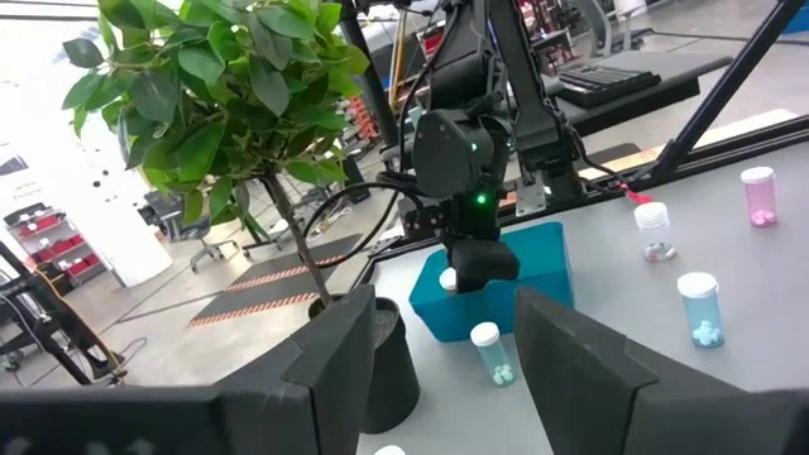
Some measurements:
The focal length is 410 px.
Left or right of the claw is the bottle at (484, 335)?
right
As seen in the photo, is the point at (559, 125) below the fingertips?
no
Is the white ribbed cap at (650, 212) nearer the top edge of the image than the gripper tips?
yes
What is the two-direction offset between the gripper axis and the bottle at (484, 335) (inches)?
2.4 to the right / 6.5 down
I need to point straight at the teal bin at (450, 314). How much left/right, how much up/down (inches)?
1.5 to the right / 7.6 down
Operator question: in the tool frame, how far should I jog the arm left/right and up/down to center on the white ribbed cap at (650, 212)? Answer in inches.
10.1 to the right / 3.1 down
